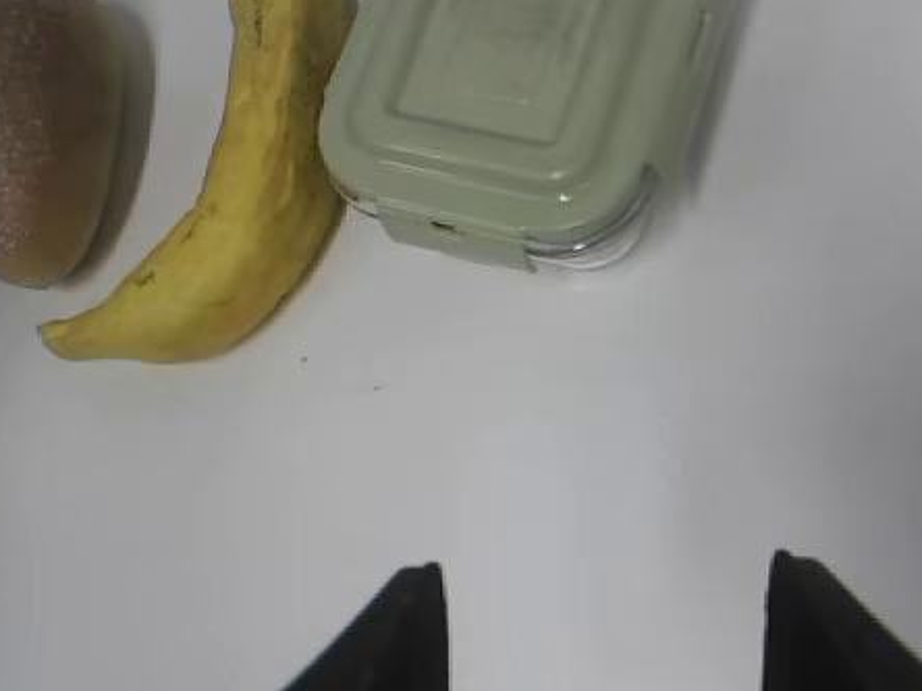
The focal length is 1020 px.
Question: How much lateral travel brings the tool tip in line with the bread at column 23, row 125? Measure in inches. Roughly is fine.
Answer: left 7 inches

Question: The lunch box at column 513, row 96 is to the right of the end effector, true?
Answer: no

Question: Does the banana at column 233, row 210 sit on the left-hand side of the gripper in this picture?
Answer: yes

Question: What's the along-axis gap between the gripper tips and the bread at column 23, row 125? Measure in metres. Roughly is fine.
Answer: 0.24 metres

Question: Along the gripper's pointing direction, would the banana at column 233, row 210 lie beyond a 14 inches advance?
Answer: no

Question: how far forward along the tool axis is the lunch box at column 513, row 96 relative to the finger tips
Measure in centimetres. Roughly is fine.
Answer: 20 centimetres

